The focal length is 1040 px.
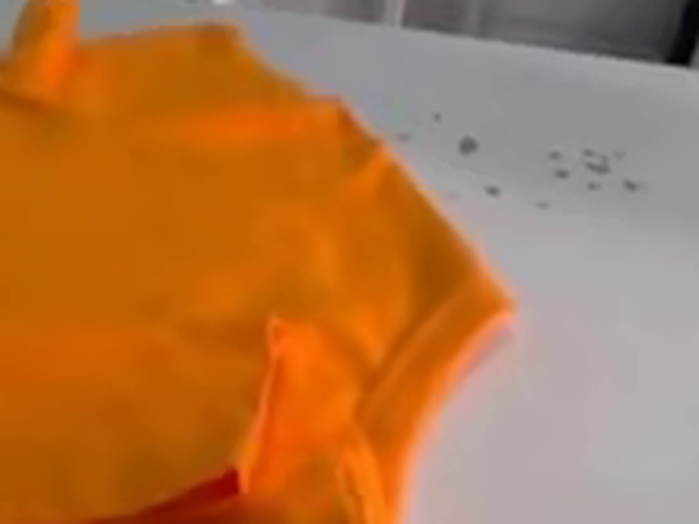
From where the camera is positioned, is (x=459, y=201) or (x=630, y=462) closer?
(x=630, y=462)

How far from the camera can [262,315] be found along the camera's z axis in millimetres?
322

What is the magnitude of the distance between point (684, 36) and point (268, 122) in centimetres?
151.5

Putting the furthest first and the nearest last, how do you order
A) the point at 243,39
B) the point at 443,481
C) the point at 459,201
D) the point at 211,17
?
the point at 211,17 → the point at 243,39 → the point at 459,201 → the point at 443,481

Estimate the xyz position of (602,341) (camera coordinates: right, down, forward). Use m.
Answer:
(0.080, 0.026, 0.345)

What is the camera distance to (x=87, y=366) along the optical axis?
287mm

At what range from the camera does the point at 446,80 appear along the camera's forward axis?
1.760 ft

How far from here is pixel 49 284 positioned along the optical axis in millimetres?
326

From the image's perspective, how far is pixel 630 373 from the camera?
0.33 m

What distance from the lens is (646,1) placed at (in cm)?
187.7

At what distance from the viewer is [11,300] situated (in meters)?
0.32

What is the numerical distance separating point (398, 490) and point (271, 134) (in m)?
0.21

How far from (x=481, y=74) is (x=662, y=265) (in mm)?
185

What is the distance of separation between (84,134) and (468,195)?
156 millimetres

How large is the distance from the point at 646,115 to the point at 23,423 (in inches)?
14.20

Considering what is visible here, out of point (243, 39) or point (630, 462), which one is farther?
point (243, 39)

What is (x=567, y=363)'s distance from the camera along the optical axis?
0.33 metres

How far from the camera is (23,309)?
0.31 meters

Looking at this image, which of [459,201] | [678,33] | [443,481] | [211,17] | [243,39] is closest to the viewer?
[443,481]

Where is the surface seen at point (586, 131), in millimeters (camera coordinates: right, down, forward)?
(107, -58, 500)

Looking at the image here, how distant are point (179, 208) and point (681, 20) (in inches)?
63.39

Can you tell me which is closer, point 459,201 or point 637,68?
point 459,201

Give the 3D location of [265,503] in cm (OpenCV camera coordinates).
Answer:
(-2.1, 5.9, 25.0)
